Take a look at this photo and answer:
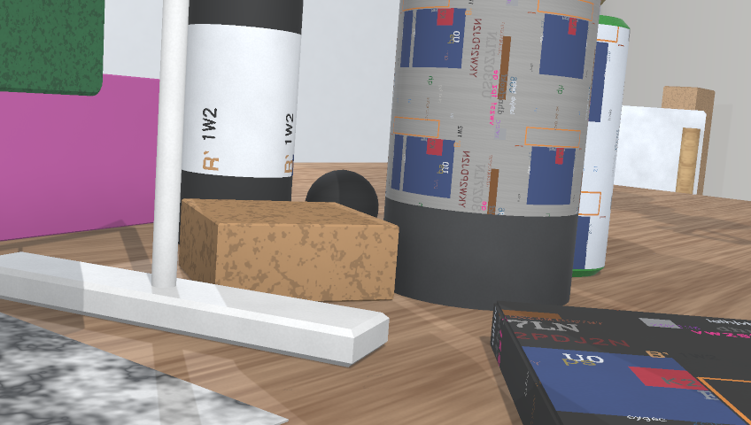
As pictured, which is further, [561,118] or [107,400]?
[561,118]

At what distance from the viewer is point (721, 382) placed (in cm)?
21.7

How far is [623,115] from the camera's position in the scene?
1.436 metres

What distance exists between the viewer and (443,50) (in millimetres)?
342

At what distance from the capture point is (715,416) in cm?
19.0

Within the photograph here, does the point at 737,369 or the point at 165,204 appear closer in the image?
the point at 737,369

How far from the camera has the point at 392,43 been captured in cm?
365.4

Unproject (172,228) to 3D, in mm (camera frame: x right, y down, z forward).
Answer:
(-70, 6, 291)

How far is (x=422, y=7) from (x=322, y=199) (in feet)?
0.496

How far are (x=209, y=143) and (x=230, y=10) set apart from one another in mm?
67

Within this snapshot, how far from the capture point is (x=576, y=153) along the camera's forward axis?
0.357 meters

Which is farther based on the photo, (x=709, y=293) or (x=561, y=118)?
(x=709, y=293)

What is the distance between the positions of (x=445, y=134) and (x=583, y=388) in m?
0.161

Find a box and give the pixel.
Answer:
(290,249)

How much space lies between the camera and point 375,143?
12.098 feet

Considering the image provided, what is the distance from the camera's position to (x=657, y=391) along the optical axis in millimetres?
205

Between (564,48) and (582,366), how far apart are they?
162mm

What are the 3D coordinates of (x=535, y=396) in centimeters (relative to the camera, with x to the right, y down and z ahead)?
(3.9, 4.5, 20.6)
